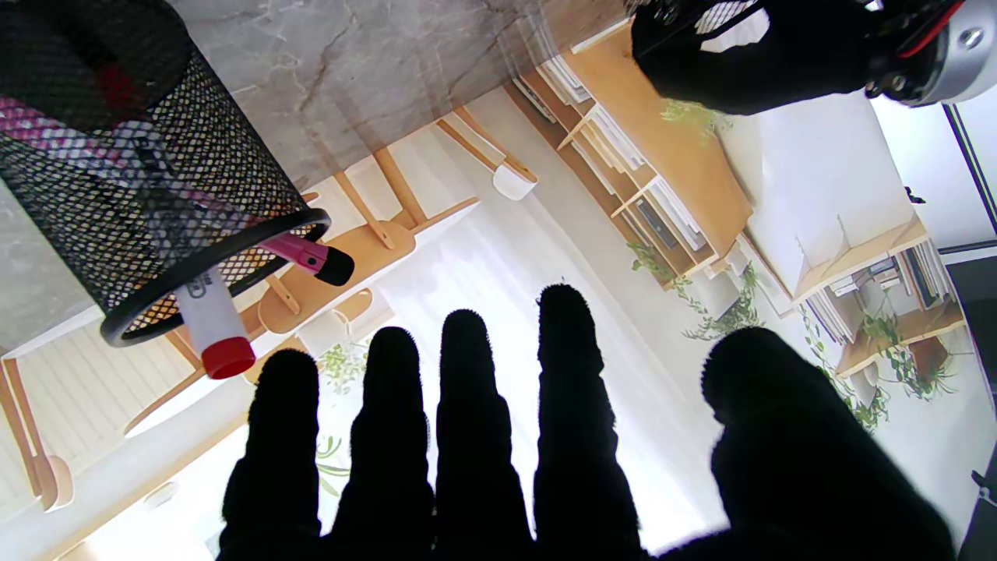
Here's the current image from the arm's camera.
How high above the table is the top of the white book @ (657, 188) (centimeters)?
31.1 centimetres
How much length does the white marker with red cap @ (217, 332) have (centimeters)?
3.2 centimetres
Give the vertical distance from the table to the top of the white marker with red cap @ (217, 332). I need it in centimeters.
12.7 centimetres
